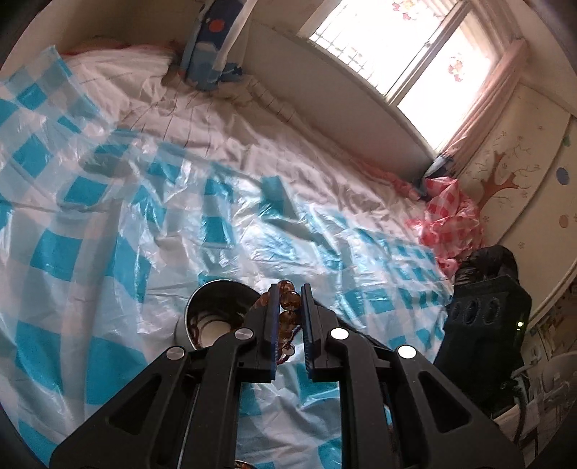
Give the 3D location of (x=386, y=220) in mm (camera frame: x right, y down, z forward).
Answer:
(410, -59, 856)

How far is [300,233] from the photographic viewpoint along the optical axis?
0.433m

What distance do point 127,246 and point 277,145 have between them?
59.2 cm

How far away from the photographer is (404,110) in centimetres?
109.8

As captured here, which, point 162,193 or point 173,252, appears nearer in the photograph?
point 173,252

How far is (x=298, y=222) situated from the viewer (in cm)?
44.3

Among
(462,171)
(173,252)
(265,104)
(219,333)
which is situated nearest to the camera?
(219,333)

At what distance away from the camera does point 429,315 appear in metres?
0.459

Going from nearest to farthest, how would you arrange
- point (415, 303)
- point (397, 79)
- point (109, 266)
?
point (109, 266) < point (415, 303) < point (397, 79)

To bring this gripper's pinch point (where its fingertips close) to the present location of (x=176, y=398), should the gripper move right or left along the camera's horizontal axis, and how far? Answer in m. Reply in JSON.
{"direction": "left", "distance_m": 0.034}

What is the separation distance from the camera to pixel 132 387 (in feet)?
0.148

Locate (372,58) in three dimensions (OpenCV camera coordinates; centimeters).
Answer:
(50.7, -104.9, 93.4)

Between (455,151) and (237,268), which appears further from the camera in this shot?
(455,151)

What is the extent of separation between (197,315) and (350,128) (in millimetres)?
1106

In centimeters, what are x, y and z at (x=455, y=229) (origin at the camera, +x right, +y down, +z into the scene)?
(92.2, -3.0, 95.9)

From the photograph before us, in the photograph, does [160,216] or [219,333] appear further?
[160,216]

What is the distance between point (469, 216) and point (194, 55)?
4.983 ft

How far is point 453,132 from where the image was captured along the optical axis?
1.079m

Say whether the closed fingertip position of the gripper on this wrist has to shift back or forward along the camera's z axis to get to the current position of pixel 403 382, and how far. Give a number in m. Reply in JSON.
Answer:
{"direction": "back", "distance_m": 0.080}

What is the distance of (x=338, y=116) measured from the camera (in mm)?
955

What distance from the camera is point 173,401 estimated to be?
4.6cm

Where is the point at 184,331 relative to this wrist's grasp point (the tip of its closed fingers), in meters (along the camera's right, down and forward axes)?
(-0.081, 0.043, 0.022)

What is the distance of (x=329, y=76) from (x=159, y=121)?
0.800 meters

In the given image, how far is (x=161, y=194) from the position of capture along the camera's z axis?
0.967 feet

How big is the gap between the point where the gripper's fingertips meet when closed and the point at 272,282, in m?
0.174

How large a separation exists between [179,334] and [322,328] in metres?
0.145

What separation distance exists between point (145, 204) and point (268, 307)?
0.238m
